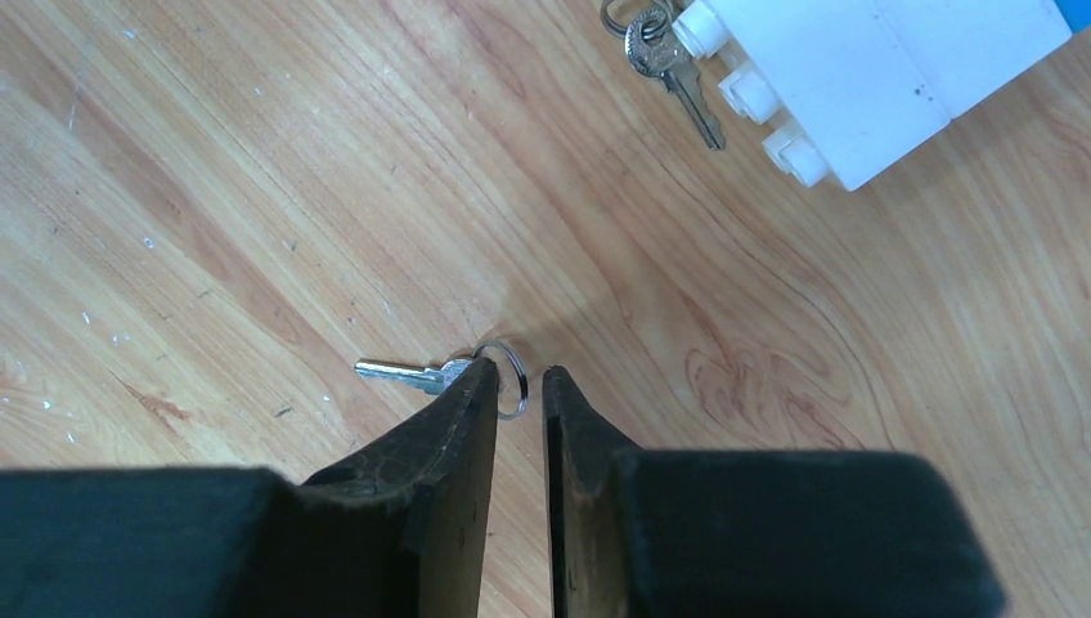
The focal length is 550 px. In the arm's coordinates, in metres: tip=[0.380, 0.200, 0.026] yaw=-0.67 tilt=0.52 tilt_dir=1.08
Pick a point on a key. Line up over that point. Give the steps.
Key: pixel (660, 58)
Going straight down, the gripper lands at: (523, 357)
Gap right in the image ≈ 0.033 m
Gap up in the image ≈ 0.077 m
Image right, in the arm's axes = (cos(yaw), sin(yaw)) = (cos(-0.67), sin(-0.67)) = (0.784, -0.621)
Image up, in the arm's axes = (-sin(yaw), cos(yaw)) = (0.621, 0.784)
Move = gap right * image right + gap up * image up = 0.033 * (0.784, -0.621) + 0.077 * (0.621, 0.784) = (0.074, 0.040) m
Target = tip + move = (0.380, 0.200) + (0.074, 0.040) = (0.454, 0.240) m
Length of the move = sqrt(0.074^2 + 0.040^2) = 0.084 m
Already lined up (within 0.02 m)? 0.084 >= 0.02, so no
